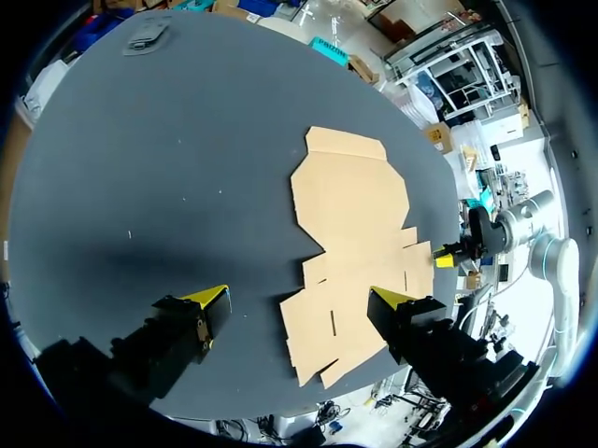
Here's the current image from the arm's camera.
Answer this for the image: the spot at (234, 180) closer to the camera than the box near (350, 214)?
yes
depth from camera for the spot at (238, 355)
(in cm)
It's about 18.2 cm away.
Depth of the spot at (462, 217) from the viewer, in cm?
Close to 110.5 cm.
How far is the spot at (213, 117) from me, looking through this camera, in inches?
8.0 in, roughly.
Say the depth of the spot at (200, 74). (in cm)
19.5 cm from the camera.
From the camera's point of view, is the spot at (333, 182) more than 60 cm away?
no
